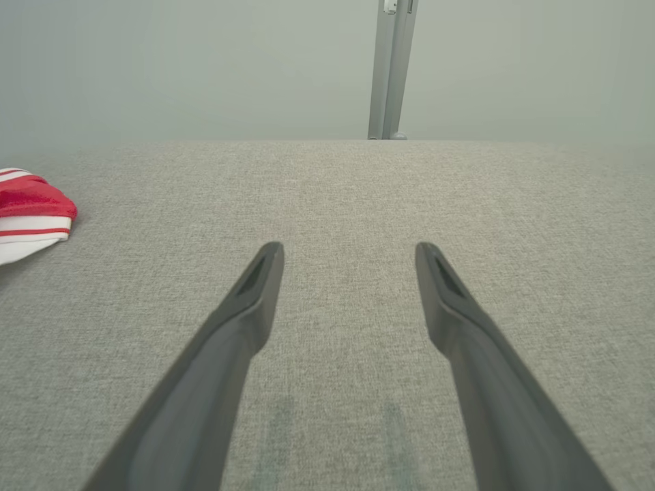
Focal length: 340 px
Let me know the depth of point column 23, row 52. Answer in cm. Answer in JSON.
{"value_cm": 54.3}
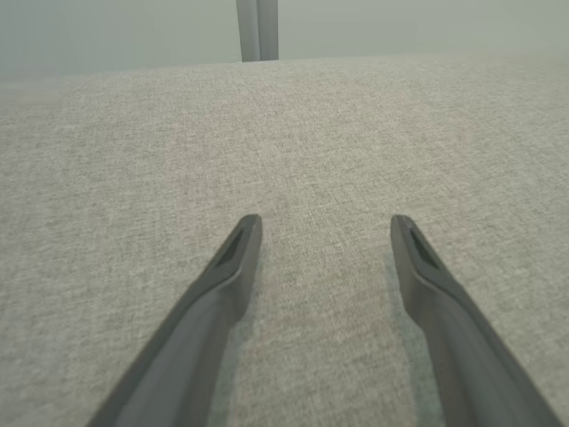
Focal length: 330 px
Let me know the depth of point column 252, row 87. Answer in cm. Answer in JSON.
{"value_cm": 21.1}
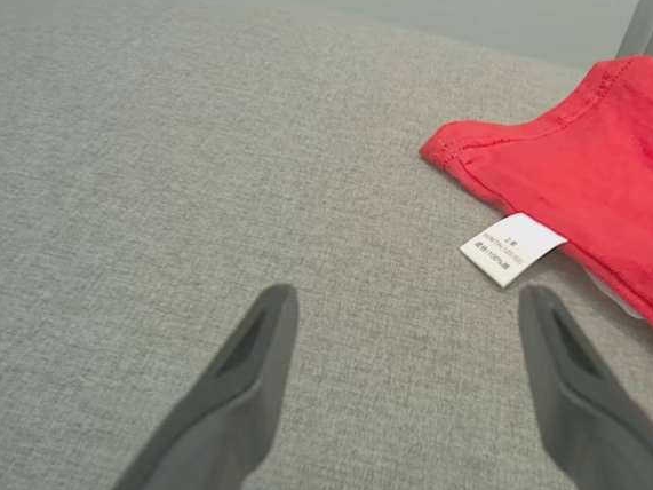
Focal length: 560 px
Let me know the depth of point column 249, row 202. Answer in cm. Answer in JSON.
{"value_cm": 22.1}
